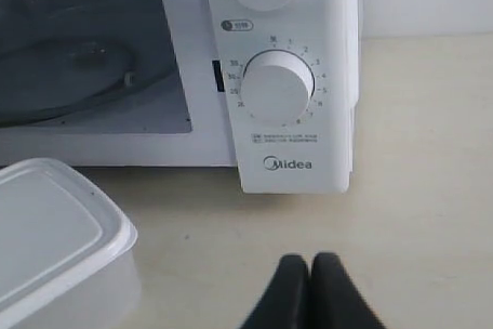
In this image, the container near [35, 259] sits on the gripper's left.
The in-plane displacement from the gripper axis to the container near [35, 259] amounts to 6 in left and 4 in down.
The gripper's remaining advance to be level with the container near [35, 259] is 7 in.
